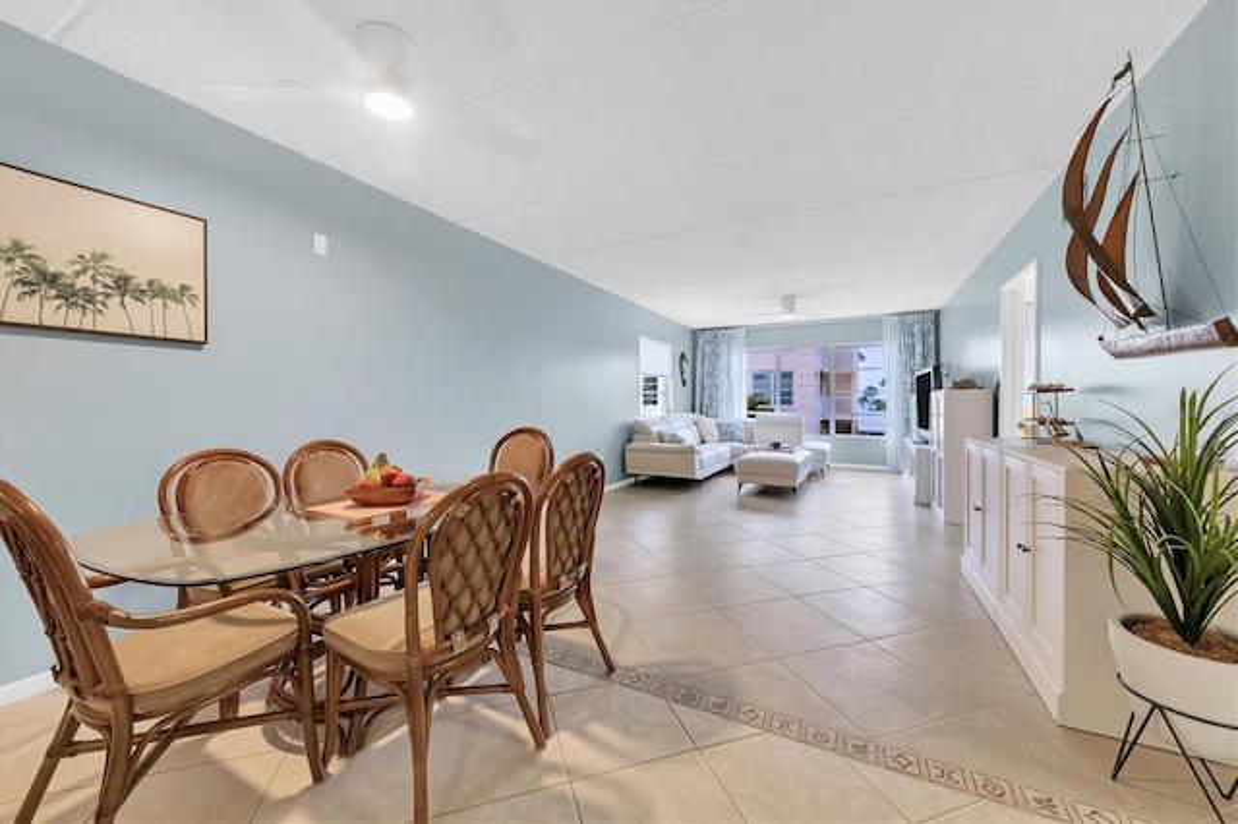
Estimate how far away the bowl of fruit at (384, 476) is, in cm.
194.9
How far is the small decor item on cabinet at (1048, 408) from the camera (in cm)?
268.0
